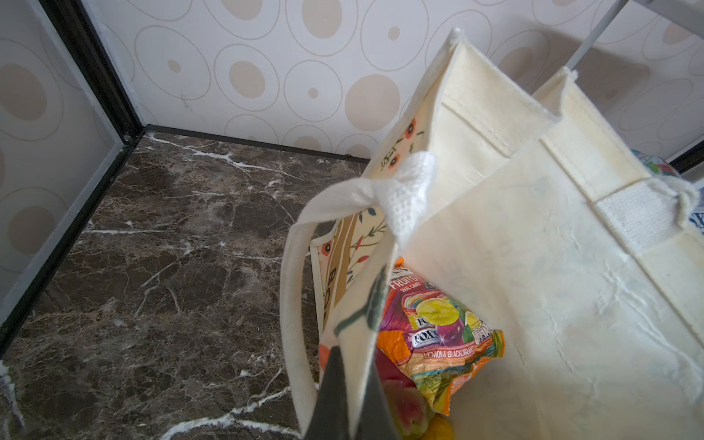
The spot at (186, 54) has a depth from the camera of 38.5 cm.
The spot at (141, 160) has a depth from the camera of 39.7 cm.
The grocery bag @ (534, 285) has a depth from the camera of 21.1 cm.
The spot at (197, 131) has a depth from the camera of 48.4 cm.
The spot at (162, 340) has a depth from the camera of 27.7 cm.
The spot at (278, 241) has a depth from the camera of 37.5 cm.
